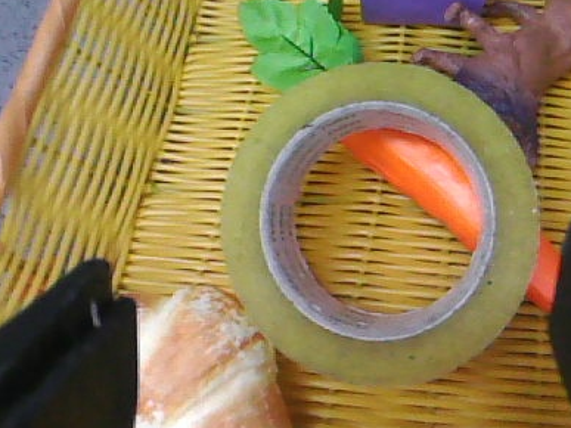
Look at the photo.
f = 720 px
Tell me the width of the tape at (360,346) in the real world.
About 0.108 meters

